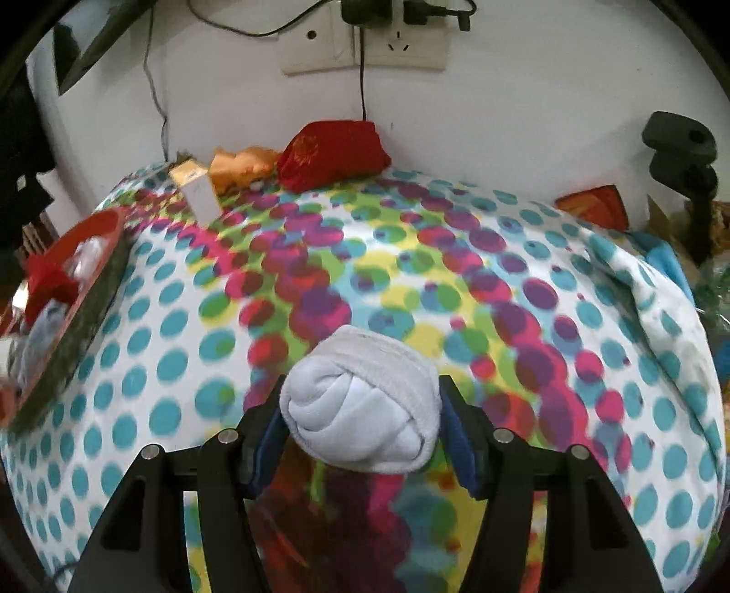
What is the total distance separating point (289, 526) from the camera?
0.286ft

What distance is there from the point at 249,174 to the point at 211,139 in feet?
0.550

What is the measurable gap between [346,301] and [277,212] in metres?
0.124

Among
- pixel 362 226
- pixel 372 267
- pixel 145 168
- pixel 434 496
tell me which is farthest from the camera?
pixel 145 168

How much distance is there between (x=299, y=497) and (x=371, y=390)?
0.062 metres

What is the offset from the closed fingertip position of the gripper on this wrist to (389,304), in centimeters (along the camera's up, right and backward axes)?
(3.9, 1.3, -2.9)

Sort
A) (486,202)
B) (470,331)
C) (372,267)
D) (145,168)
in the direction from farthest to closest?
(145,168), (486,202), (372,267), (470,331)

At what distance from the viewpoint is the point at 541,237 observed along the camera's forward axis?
19.5cm

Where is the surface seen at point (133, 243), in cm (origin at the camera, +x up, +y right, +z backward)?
(7.3, -25.5, -22.6)

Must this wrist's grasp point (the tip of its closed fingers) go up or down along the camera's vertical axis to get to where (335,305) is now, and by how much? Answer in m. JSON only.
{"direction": "up", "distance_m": 0.039}

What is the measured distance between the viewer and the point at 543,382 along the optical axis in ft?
0.394

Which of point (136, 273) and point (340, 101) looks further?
point (340, 101)

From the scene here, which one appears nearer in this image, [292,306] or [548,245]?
[292,306]

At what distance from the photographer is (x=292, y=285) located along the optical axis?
0.561 ft

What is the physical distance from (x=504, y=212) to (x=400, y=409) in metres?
0.210

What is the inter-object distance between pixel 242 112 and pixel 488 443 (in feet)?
1.283

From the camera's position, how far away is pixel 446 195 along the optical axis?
0.770 feet

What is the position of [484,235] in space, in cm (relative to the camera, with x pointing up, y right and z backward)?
(5.6, 9.1, -19.5)

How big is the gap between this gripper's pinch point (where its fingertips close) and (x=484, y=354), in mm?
62

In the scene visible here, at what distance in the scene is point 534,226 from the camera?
20.4 centimetres

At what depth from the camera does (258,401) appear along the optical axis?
0.124m

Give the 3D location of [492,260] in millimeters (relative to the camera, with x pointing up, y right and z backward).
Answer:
(34, 87, -177)

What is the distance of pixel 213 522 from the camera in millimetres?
41

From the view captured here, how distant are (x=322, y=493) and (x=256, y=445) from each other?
48 millimetres

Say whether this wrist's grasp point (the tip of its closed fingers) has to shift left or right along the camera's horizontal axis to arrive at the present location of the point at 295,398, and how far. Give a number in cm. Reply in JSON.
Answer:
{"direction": "left", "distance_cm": 2.4}

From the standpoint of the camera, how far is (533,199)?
23.4 centimetres
